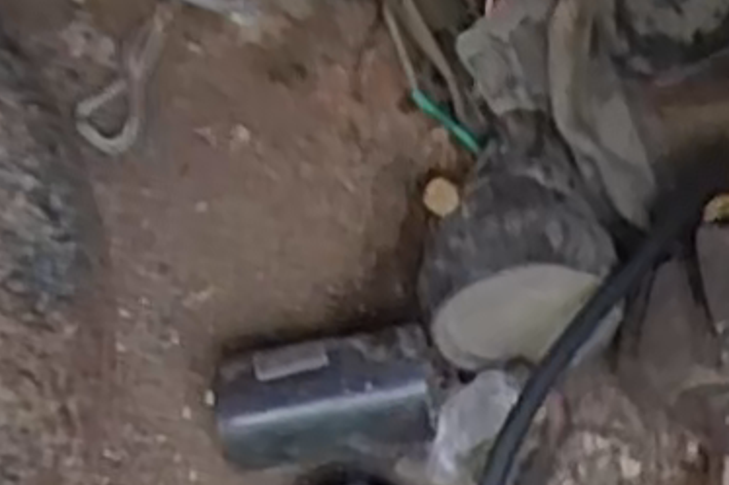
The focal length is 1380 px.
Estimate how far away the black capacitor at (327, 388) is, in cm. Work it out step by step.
Endpoints: (213, 418), (442, 382)
Real span ≈ 8.2 cm
Span in pixels = √((442 - 213)² + (418 - 382)²) = 232 px
Distance = focal length × real span / span in pixels = 1380 × 8.2 / 232 = 48.8 cm
